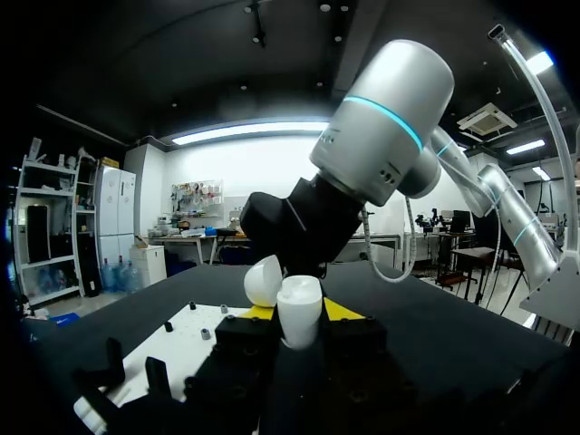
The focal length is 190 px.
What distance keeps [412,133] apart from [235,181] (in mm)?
3314

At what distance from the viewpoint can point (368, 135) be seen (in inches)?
5.50

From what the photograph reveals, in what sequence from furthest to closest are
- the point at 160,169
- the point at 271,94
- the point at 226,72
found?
1. the point at 160,169
2. the point at 271,94
3. the point at 226,72

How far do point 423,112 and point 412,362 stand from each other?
248mm

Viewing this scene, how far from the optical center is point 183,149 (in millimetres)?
3124

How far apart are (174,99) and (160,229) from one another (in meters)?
2.42

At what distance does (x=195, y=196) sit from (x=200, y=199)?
0.493 ft

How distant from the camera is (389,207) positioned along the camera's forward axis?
3008 millimetres

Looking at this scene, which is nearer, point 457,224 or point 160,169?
point 457,224

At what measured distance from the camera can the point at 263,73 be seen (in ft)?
7.37

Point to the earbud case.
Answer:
[299,313]

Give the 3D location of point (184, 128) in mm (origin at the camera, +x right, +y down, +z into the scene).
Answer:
(-2274, -1912, 2762)

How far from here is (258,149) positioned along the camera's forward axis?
3.14 m

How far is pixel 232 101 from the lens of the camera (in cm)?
267.3

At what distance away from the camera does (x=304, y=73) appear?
2311mm

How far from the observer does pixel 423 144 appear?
0.470ft

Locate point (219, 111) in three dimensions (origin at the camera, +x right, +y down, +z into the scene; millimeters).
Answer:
(-1550, -2172, 2808)
